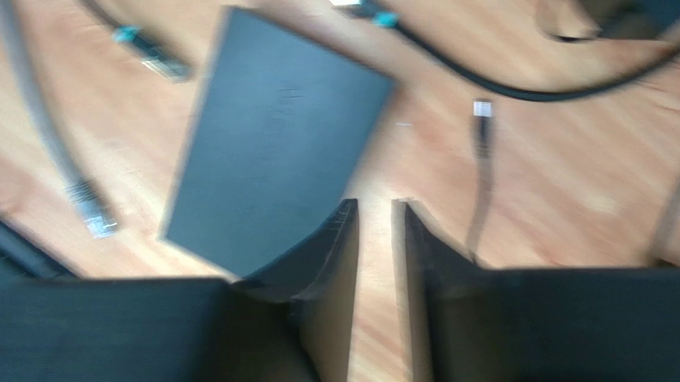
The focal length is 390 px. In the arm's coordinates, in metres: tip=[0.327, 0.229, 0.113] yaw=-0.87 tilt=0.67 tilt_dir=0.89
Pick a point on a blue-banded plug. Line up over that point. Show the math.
Blue-banded plug: pixel (157, 59)
Where the gripper would land: (402, 156)
Error right in the picture ≈ -0.159 m
Error up in the picture ≈ 0.061 m
Picture right, in the arm's axes = (cos(yaw), sin(yaw)) = (cos(-0.87), sin(-0.87)) = (0.645, -0.764)
Picture up, in the arm's axes = (-sin(yaw), cos(yaw)) = (0.764, 0.645)
Move = error right × picture right + error up × picture up = -0.159 × (0.645, -0.764) + 0.061 × (0.764, 0.645) = (-0.056, 0.161) m
Goal = tip + move = (0.327, 0.229) + (-0.056, 0.161) = (0.271, 0.390) m
Length of the move = √((-0.056)² + 0.161²) = 0.170 m
Lined up before moving (within 0.02 m)? 0.170 ≥ 0.02, so no
